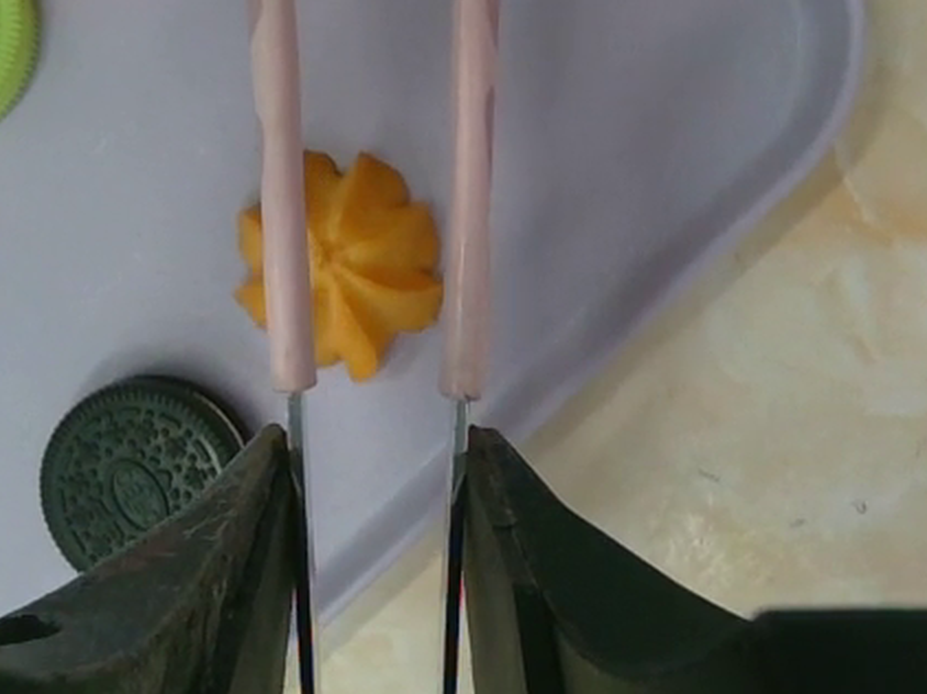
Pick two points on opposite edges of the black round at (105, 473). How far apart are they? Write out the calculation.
Actual size ≈ 4.4 cm
Edges: (44, 517), (211, 399)
Size in the image = √((211 - 44)² + (517 - 399)²) = 204 px
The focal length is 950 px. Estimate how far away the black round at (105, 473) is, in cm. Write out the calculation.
Depth = focal length · actual size / size in the image = 950 · 4.4 / 204 = 20.5 cm
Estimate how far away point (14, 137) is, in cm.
20.1
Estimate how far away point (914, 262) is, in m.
0.178
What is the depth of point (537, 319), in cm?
18.8
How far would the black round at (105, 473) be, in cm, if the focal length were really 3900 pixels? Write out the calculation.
Depth = focal length · actual size / size in the image = 3900 · 4.4 / 204 = 84.1 cm
